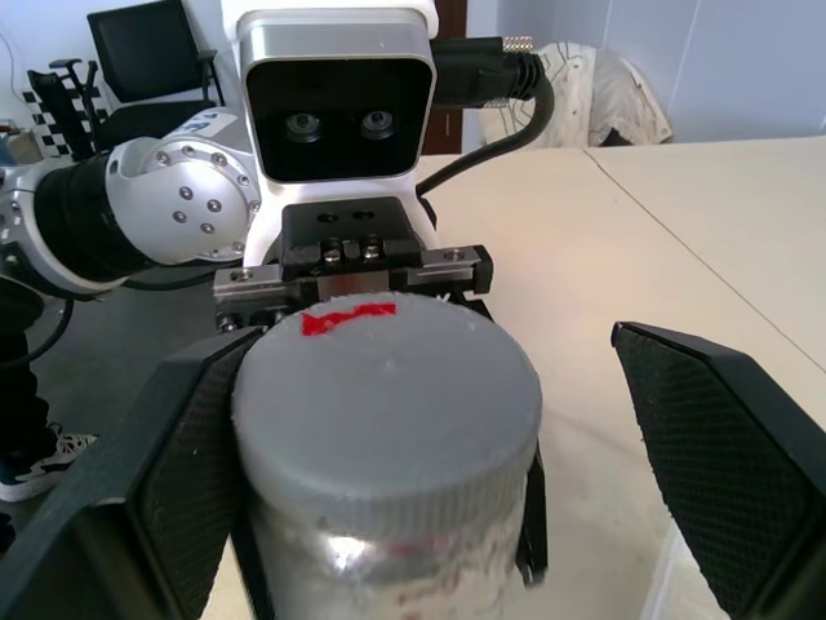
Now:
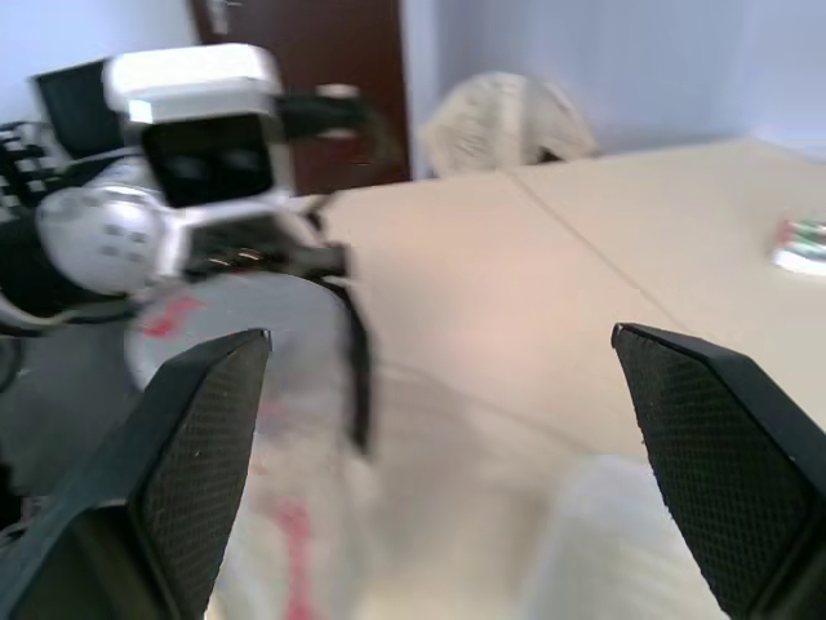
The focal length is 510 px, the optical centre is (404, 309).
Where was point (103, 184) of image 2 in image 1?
[183, 137]
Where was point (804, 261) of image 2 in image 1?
out of view
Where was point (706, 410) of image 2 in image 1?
on the gripper
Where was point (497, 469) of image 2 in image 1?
[584, 497]
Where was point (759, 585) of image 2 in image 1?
on the gripper
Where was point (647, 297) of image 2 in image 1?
[747, 311]
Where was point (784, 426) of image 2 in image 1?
on the gripper
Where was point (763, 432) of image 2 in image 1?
on the gripper
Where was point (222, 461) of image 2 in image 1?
on the gripper
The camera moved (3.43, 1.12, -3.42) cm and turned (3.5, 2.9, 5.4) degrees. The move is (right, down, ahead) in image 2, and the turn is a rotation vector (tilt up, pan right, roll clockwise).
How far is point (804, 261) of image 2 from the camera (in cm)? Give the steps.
Same point in image 1: out of view, so can't triangulate
Estimated depth ≈ 44.1 cm
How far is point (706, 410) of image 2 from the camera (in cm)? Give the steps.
Same point in image 1: it moves with the camera, so can't triangulate
Estimated depth ≈ 7.2 cm
